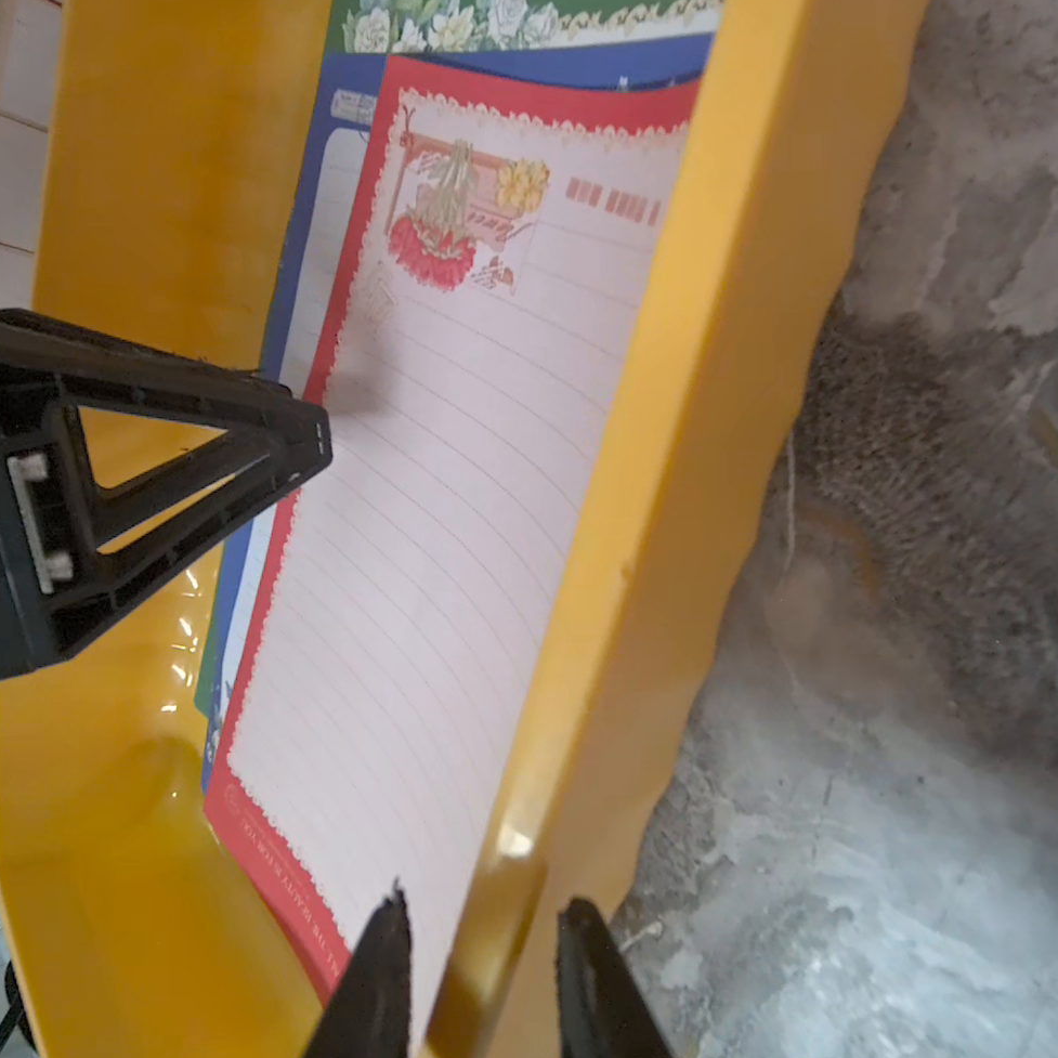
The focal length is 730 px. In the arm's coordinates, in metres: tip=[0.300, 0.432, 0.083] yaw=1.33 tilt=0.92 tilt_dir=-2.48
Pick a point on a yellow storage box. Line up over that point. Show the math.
Yellow storage box: pixel (165, 985)
Spot straight below the gripper: (730, 830)
Offset right in the picture ≈ -0.172 m
Offset up in the picture ≈ -0.078 m
Picture right, in the arm's axes = (cos(yaw), sin(yaw)) = (cos(1.33), sin(1.33)) = (0.238, 0.971)
Picture up, in the arm's axes = (-sin(yaw), cos(yaw)) = (-0.971, 0.238)
Move = offset right · picture right + offset up · picture up = -0.172 · (0.238, 0.971) + (-0.078) · (-0.971, 0.238) = (0.035, -0.186) m
New position = tip + move = (0.300, 0.432) + (0.035, -0.186) = (0.335, 0.246) m
Distance to move = √(0.035² + (-0.186)²) = 0.189 m
Already lined up (within 0.02 m)? 0.189 ≥ 0.02, so no
